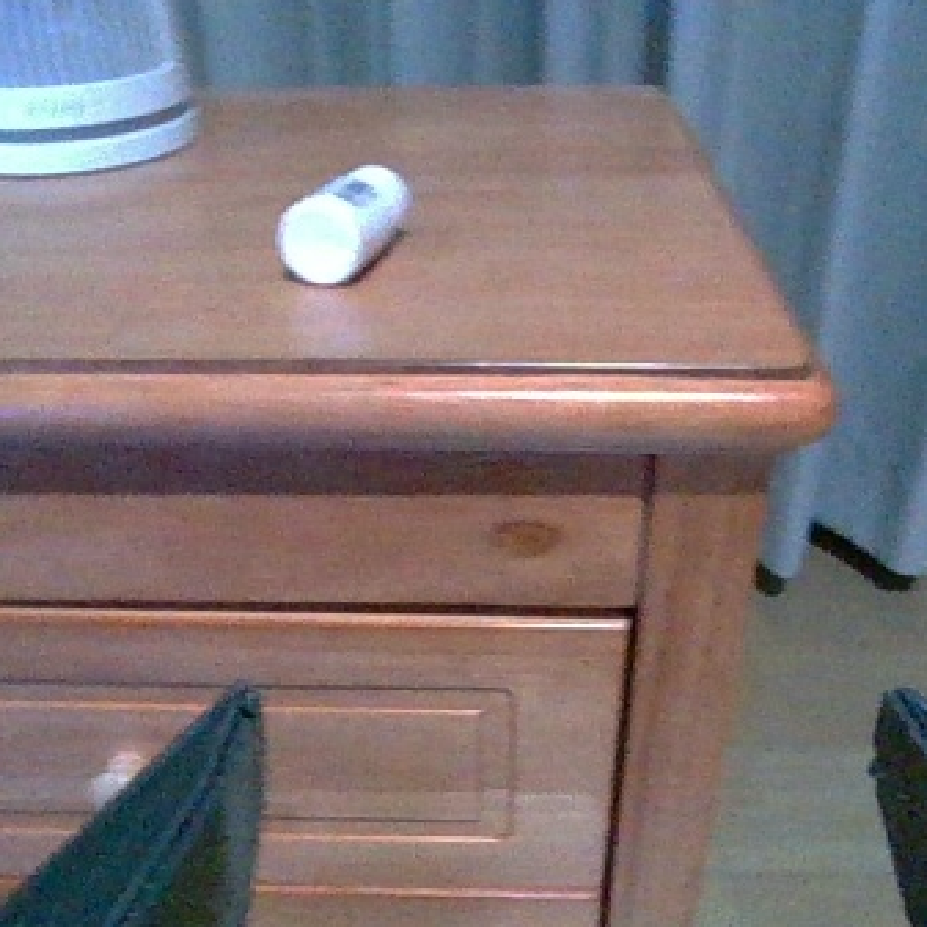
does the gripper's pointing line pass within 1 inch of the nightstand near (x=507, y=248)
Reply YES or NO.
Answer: NO
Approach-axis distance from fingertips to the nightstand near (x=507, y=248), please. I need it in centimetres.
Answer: 33 centimetres
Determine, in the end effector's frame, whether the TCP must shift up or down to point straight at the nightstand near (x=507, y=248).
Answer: down
